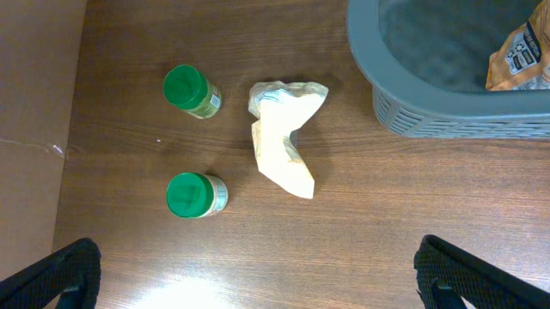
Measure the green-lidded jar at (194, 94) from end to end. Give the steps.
Actual size: about 9.6 cm
Endpoints: (169, 73), (215, 112)
Size in pixels = sqrt((215 - 169)^2 + (112 - 73)^2) = 60 px
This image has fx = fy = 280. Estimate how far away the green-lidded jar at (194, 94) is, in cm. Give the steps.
Distance from the camera = focal length * actual size / size in pixels = 280 * 9.6 / 60 = 44.8 cm
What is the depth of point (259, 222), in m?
0.454
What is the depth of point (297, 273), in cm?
42.9
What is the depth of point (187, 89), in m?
0.428
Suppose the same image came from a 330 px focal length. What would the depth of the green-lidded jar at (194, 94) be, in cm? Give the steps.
Distance from the camera = focal length * actual size / size in pixels = 330 * 9.6 / 60 = 52.8 cm
